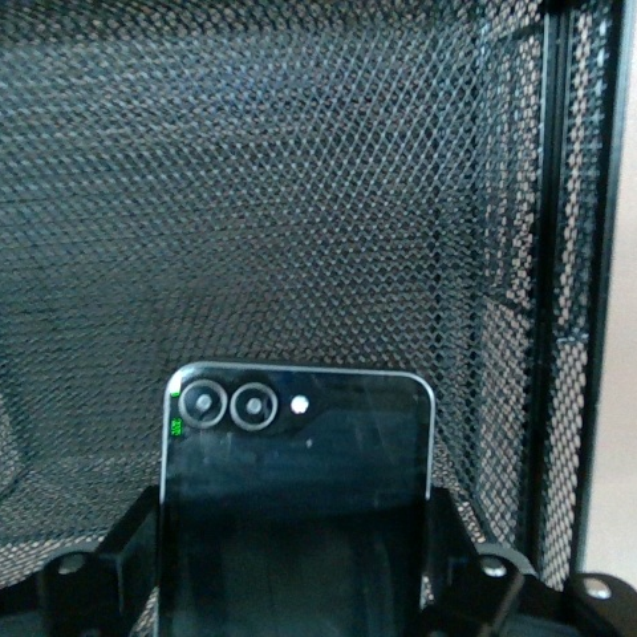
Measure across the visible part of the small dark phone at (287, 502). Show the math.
Real size ≈ 7.0 cm
Opposite edges: (160, 498), (424, 507)
Size in pixels = sqrt((424 - 160)^2 + (507 - 498)^2) = 264 px
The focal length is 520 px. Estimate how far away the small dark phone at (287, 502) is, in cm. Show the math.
Depth = focal length * real size / size in pixels = 520 * 7.0 / 264 = 13.8 cm
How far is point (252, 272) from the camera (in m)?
0.26
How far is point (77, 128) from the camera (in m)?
0.24
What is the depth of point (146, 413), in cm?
28.1
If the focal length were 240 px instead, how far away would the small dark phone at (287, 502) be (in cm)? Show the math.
Depth = focal length * real size / size in pixels = 240 * 7.0 / 264 = 6.4 cm
